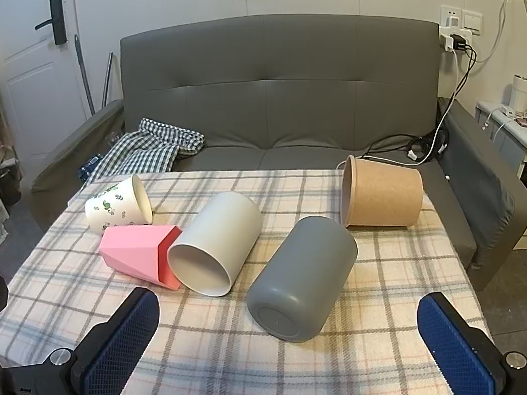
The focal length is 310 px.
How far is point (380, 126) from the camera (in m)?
0.989
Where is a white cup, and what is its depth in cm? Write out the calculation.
Location: (232, 212)
Endpoints: (190, 287), (239, 194)
Span in the image = √((239 - 190)² + (287 - 194)²) = 105 px
Actual span ≈ 11.5 cm
Distance from the camera = focal length × actual span / span in the image = 310 × 11.5 / 105 = 34.0 cm
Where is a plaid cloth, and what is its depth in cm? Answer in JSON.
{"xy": [364, 387], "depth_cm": 21.6}
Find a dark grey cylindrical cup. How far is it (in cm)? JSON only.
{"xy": [293, 294], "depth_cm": 22.9}
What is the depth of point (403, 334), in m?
0.257
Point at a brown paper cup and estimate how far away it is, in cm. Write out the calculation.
Location: (380, 194)
Endpoints: (379, 225), (384, 164)
Span in the image = √((384 - 379)² + (225 - 164)²) = 61 px
Actual span ≈ 7.3 cm
Distance from the camera = focal length × actual span / span in the image = 310 × 7.3 / 61 = 37.1 cm
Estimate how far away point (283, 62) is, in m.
0.941
